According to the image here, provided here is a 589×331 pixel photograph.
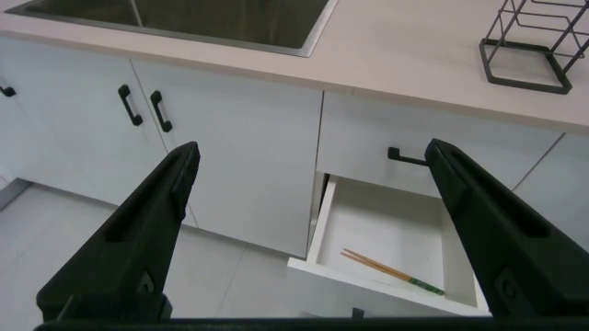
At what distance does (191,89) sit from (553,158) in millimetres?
652

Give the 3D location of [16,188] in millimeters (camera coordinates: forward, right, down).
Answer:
(1197, -1108, 68)

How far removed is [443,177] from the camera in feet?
0.397

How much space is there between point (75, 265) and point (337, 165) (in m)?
0.583

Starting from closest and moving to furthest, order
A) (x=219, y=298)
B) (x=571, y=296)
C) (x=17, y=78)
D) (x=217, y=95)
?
(x=571, y=296)
(x=217, y=95)
(x=17, y=78)
(x=219, y=298)

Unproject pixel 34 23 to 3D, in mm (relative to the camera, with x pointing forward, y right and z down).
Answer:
(628, -543, -309)

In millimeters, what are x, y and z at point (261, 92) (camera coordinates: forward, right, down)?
(552, -59, -144)

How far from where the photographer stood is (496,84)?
49.9 centimetres

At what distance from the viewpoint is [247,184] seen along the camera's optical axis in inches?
29.84

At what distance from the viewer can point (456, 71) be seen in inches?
20.80

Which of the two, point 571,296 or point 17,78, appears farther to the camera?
point 17,78

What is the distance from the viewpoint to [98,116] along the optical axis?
0.734 m

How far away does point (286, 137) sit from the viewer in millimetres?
615

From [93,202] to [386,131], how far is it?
46.10 inches

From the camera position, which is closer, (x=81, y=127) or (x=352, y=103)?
(x=352, y=103)

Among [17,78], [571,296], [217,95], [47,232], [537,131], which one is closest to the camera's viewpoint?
[571,296]

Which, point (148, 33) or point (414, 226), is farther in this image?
point (414, 226)

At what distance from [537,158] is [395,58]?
0.970 feet

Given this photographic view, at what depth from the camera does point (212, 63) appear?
520 millimetres

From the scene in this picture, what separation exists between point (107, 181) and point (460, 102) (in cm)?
98.7

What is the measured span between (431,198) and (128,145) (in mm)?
824

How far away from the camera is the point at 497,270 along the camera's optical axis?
87 mm

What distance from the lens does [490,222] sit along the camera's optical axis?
0.090m
